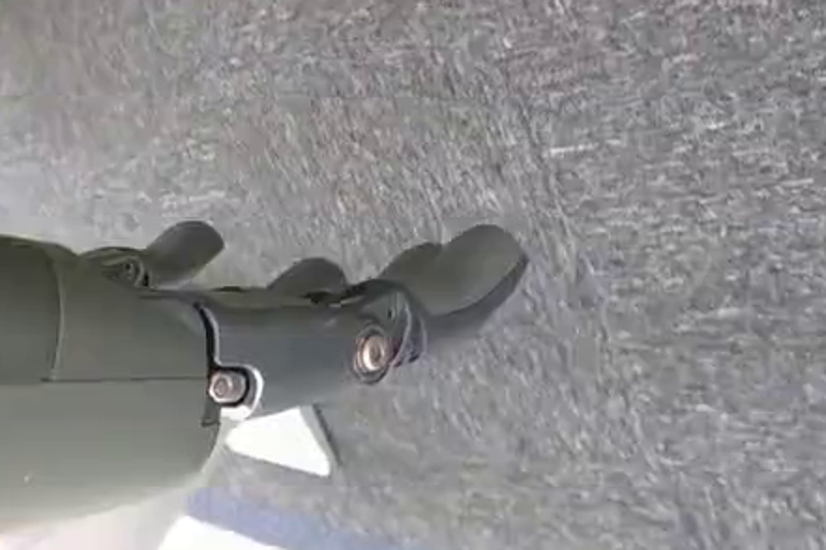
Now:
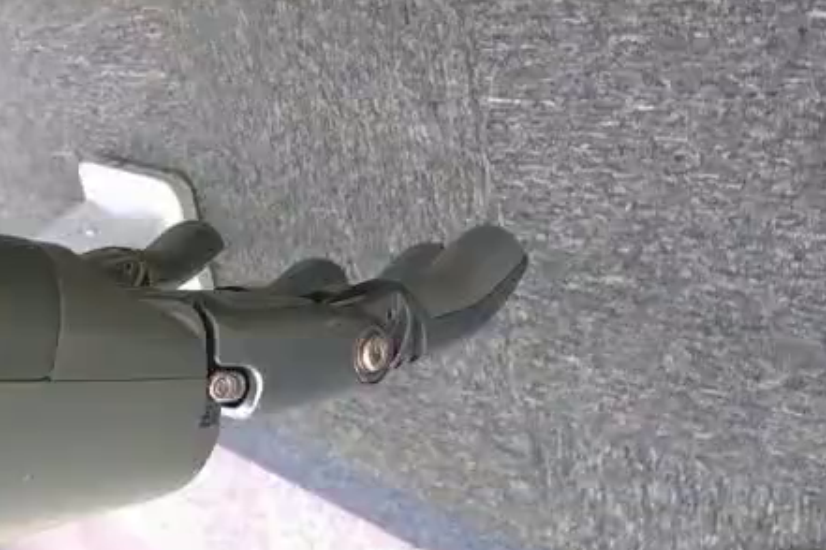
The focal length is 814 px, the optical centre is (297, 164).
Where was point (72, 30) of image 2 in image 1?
[128, 168]
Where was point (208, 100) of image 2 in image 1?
[271, 209]
